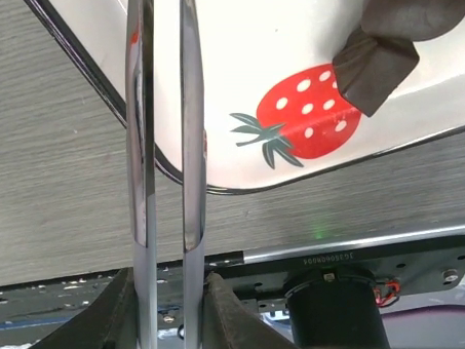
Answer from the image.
Which way should the gripper move sideways to back away from the printed strawberry @ x=303, y=109, right or left, from the camera's view?
Left
If the gripper is at the image centre, which way, left or right, must it move in the image to get away from the printed strawberry @ x=303, y=109?
Left
